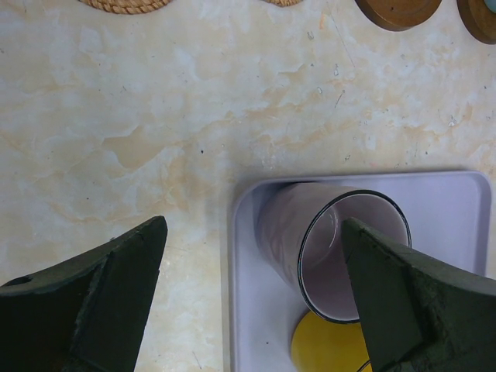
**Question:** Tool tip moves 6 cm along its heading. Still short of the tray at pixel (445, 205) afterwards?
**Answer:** Yes

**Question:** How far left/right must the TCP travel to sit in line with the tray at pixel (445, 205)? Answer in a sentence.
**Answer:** The sideways correction needed to align the end effector with the tray at pixel (445, 205) is 21.3 cm to the right.

